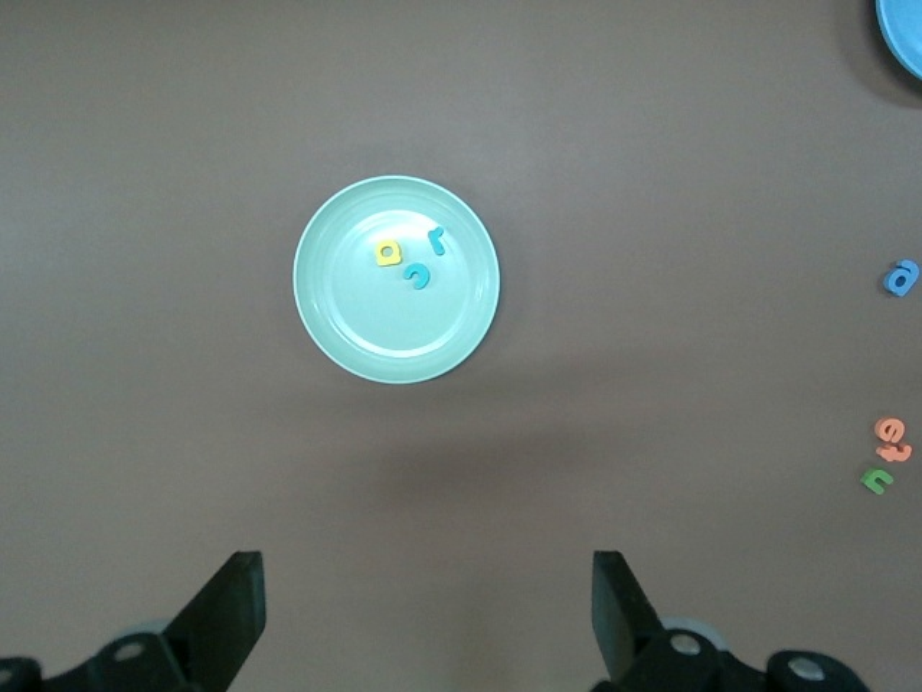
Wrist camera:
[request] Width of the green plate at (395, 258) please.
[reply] roughly 195 millimetres
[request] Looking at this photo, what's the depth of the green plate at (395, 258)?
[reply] roughly 540 millimetres
